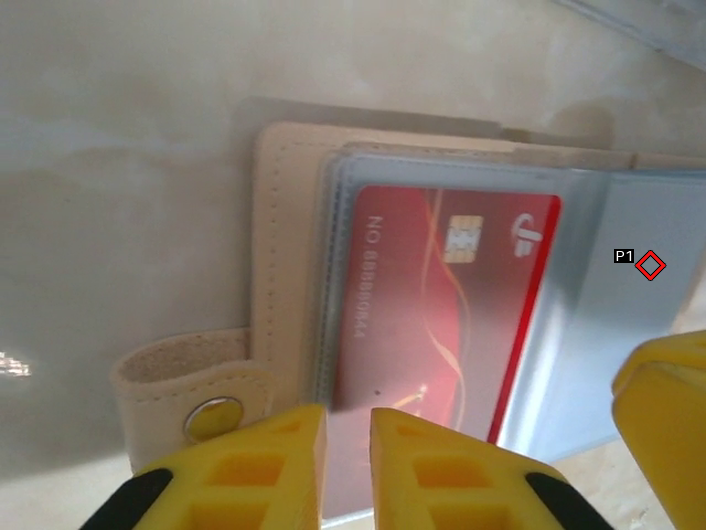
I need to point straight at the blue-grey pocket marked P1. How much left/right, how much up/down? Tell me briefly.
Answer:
About 3.6 in to the right and 0.6 in up.
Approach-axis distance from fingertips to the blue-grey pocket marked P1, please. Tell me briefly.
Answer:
2.0 in more.
